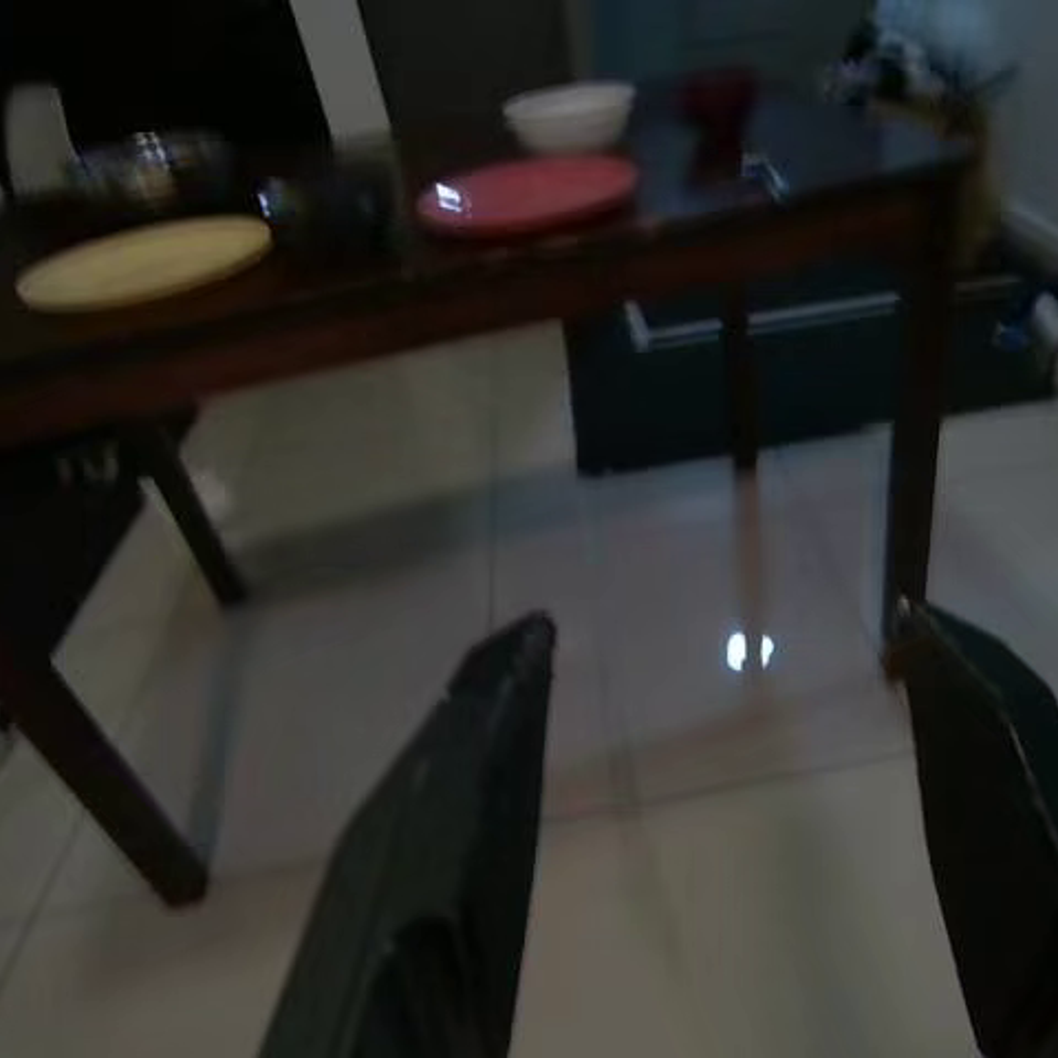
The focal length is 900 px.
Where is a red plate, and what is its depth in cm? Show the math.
Pixel: (543, 192)
Edge pixels: (417, 212), (635, 181)
Apparent size = √((635 - 417)² + (212 - 181)²) = 220 px
Physical size ≈ 19.7 cm
Distance from the camera = focal length × physical size / apparent size = 900 × 19.7 / 220 = 80.6 cm
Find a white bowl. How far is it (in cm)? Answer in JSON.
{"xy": [571, 120], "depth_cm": 92.9}
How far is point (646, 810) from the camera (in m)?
1.040
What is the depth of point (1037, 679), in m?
0.091
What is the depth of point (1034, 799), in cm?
7.4
